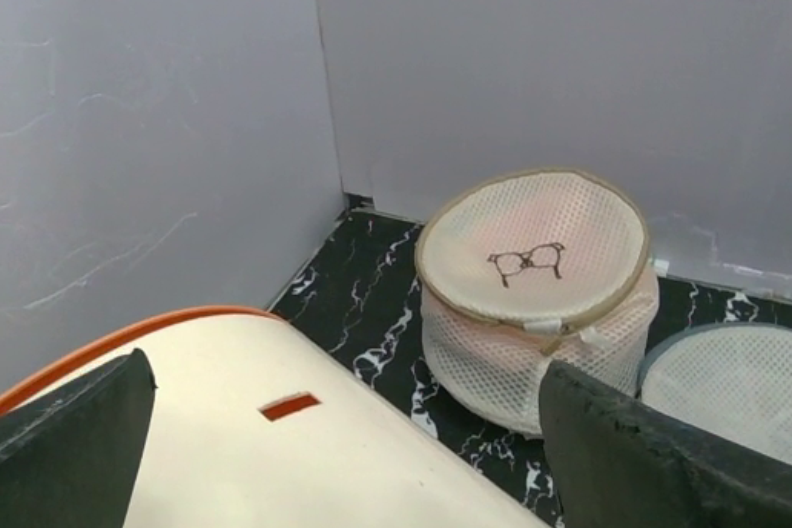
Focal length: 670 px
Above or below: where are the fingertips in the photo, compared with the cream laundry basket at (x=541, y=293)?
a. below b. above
a. below
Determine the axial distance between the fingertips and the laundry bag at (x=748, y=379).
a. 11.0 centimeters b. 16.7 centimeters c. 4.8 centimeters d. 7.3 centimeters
b. 16.7 centimeters
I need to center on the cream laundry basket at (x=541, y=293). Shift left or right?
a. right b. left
a. right
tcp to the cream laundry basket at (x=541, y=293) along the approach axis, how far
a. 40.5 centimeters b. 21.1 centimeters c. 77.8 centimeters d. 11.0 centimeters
b. 21.1 centimeters
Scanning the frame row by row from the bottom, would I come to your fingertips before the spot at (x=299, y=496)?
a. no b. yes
a. no
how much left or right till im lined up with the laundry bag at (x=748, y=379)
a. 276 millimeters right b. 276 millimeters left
a. 276 millimeters right
